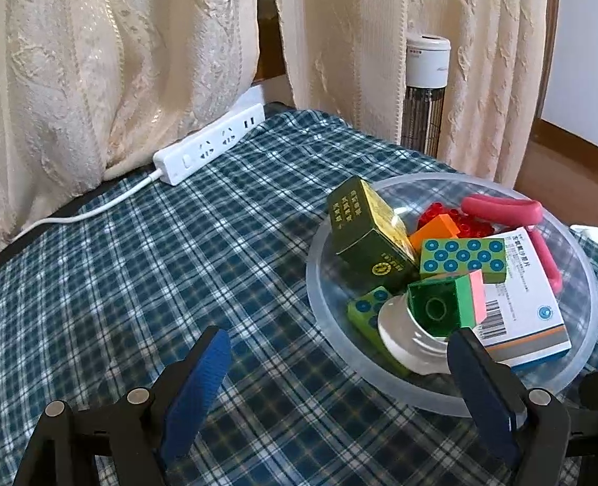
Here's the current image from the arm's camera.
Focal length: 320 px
**Roughly how far is the spot at pixel x=131, y=98 from the spot at pixel x=99, y=107 in the actual scene?
Options: 48 mm | 32 mm | 21 mm | 72 mm**
72 mm

**Could you figure out which of the spot at pixel x=451, y=72 and the spot at pixel x=433, y=96 is farther away?
Options: the spot at pixel x=451, y=72 | the spot at pixel x=433, y=96**
the spot at pixel x=451, y=72

**Tell me which of the spot at pixel x=131, y=98 and the spot at pixel x=416, y=38 sits nearer to the lens.
Options: the spot at pixel x=131, y=98 | the spot at pixel x=416, y=38**
the spot at pixel x=131, y=98

**Tell me the distance from the camera to the spot at pixel x=372, y=431.
Options: 39 mm | 79 mm | 163 mm**
163 mm

**In the actual world, the spot at pixel x=433, y=96 is how far from the spot at pixel x=372, y=431?
Options: 188 mm | 278 mm | 412 mm | 609 mm**
609 mm

**Range to the spot at pixel x=147, y=345?
Options: 227 mm | 329 mm**
227 mm

**What depth would a depth sensor at the camera report for the spot at pixel x=99, y=107?
Options: 515 mm | 219 mm | 791 mm | 336 mm**
336 mm

